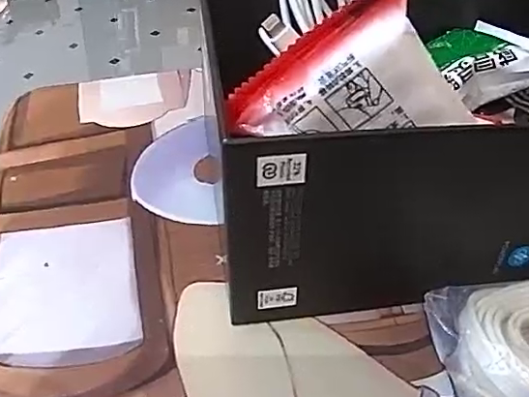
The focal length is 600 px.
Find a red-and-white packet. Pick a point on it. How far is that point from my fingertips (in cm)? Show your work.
Where the fingertips would meet: pixel (262, 385), depth ≈ 13.1 cm
Red-and-white packet: pixel (360, 70), depth ≈ 14.7 cm
Forward = object depth - fingertip depth = 14.7 - 13.1 = 1.6 cm
Right of the fingertips ≈ 2.5 cm
Down from the fingertips ≈ -7.6 cm
Total distance = √(forward² + right² + down²) = √(1.6² + 2.5² + (-7.6)²) = 8.2 cm
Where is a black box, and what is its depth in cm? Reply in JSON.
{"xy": [333, 223], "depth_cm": 16.6}
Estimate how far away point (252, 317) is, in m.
0.19
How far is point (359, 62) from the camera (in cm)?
14.6
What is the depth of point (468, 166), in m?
0.16
